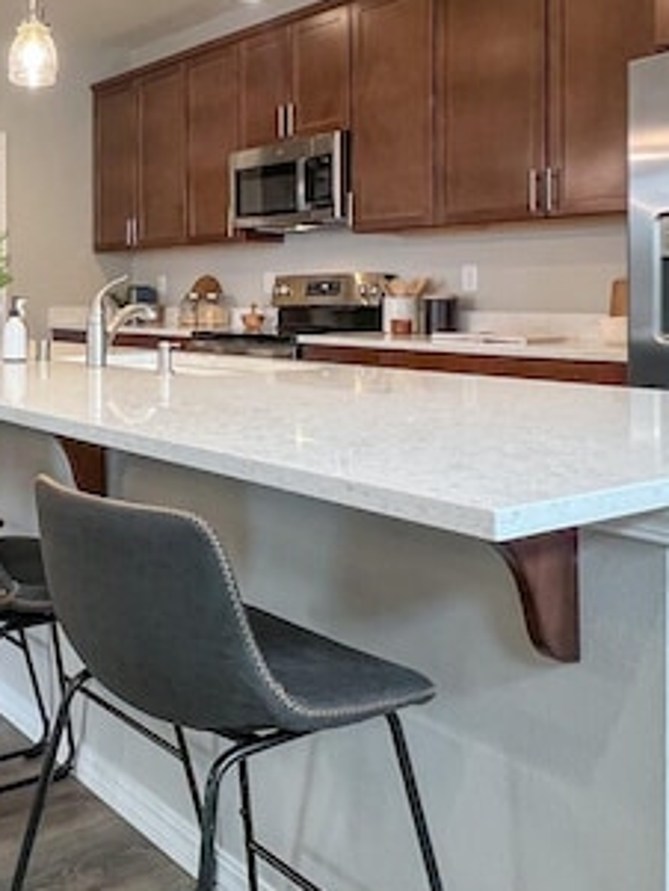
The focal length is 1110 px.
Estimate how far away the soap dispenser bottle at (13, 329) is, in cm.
313.1
